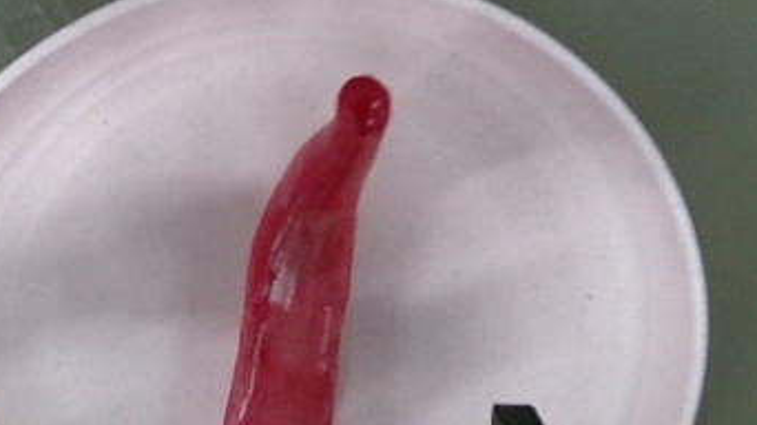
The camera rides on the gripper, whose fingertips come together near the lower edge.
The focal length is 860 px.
- How far should the fingers shift up or down, in the wrist frame, to be in line with the pink plate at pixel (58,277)?
- 1.4 cm up.
- How far apart sideways are the gripper tips and the pink plate, and in what direction?
- 4.8 cm to the left.
